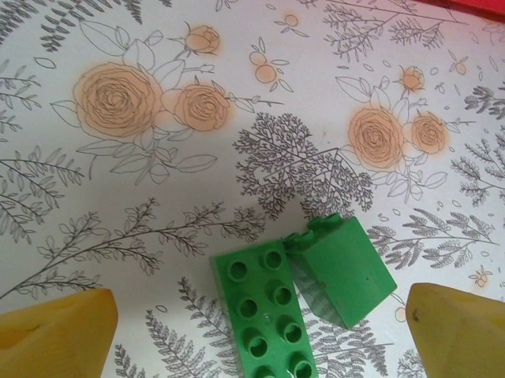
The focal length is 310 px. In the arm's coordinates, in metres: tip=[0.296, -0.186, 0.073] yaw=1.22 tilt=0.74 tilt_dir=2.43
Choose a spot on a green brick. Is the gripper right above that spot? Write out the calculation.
Green brick: pixel (253, 277)
Going straight down, the gripper lands at: (233, 291)
Error right in the image ~ 0.008 m
Error up in the image ~ 0.005 m
Image right, in the arm's axes = (cos(yaw), sin(yaw)) = (cos(1.22), sin(1.22)) = (0.344, 0.939)
Image up, in the arm's axes = (-sin(yaw), cos(yaw)) = (-0.939, 0.344)
Move = error right * image right + error up * image up = 0.008 * (0.344, 0.939) + 0.005 * (-0.939, 0.344) = (-0.002, 0.009) m
Goal = tip + move = (0.296, -0.186) + (-0.002, 0.009) = (0.294, -0.177) m
Distance to move = sqrt((-0.002)**2 + 0.009**2) = 0.009 m
Lined up (within 0.02 m)? 0.009 < 0.02, so yes
